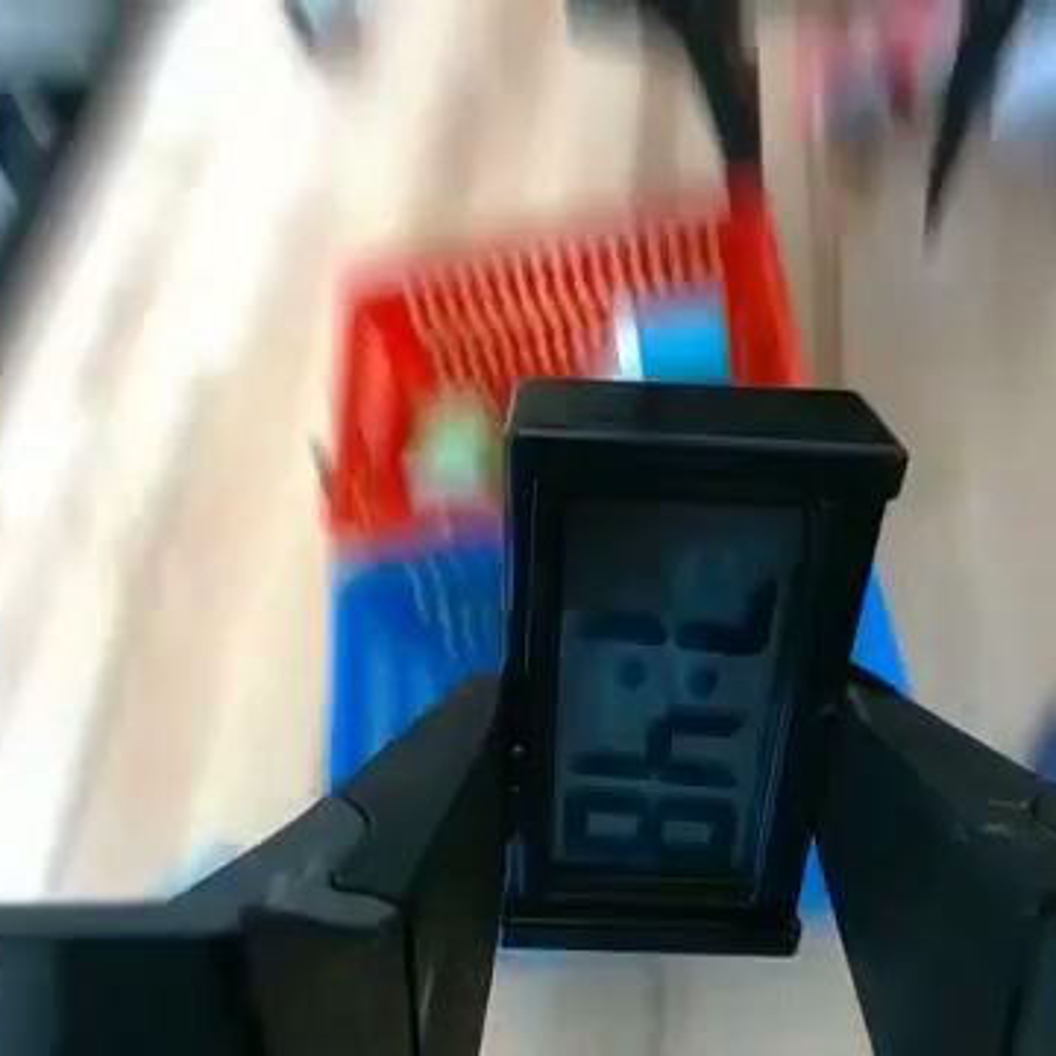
| the display @ x=679, y=570 grasp width | 0.9 inches |
| farther target (the display @ x=679, y=570, the blue tray) | the blue tray |
